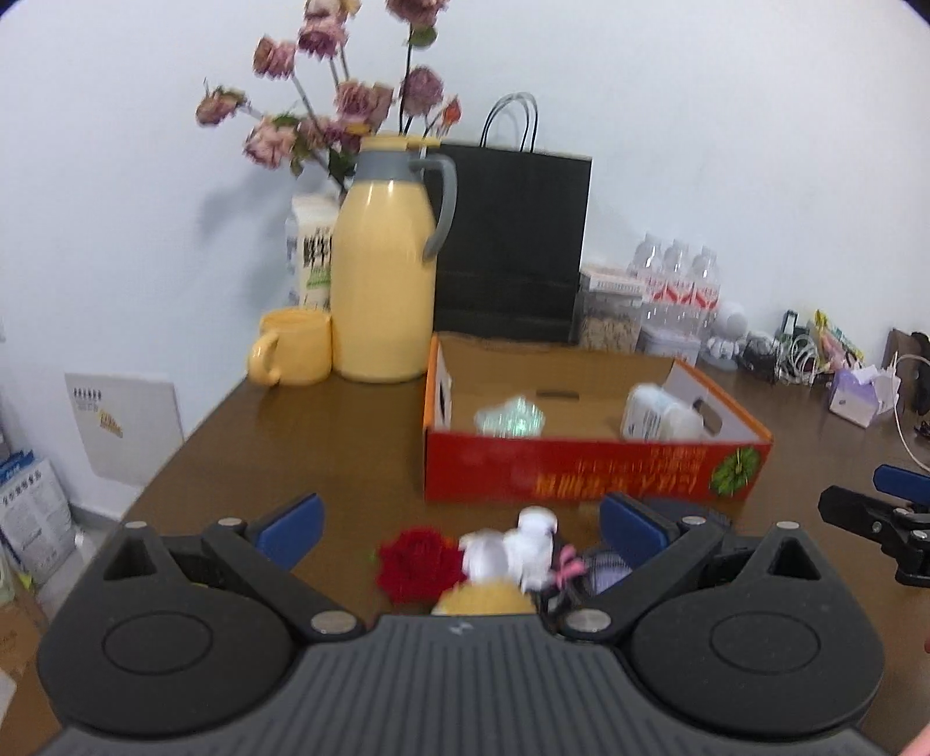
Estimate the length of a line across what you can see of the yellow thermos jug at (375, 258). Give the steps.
Real size ≈ 13.4 cm
Edges: (331, 251), (435, 269)
Apparent size = √((435 − 331)² + (269 − 251)²) = 106 px
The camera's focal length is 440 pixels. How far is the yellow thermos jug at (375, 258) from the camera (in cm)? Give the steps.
Depth = focal length × real size / apparent size = 440 × 13.4 / 106 = 55.6 cm
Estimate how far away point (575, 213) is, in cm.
60.8
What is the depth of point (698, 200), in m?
0.698
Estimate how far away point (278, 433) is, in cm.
42.2
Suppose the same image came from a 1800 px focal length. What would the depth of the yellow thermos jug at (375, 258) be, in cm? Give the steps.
Depth = focal length × real size / apparent size = 1800 × 13.4 / 106 = 227.5 cm
